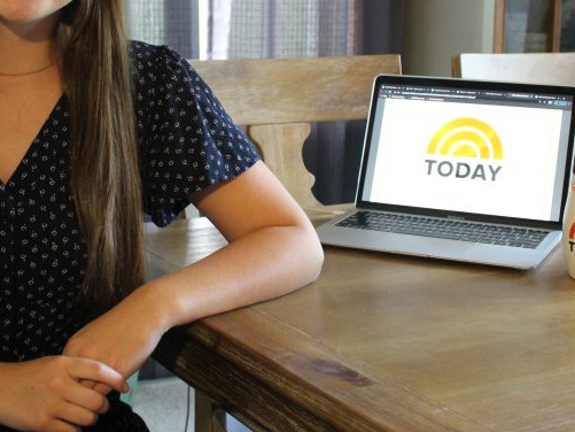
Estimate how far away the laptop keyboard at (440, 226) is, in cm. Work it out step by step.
Edges: (345, 218), (542, 239)
Real size ≈ 24.9 cm
Apparent size = √((542 − 345)² + (239 − 218)²) = 198 px
Focal length ≈ 1010 px
Depth = focal length × real size ÷ apparent size = 1010 × 24.9 ÷ 198 = 127.0 cm
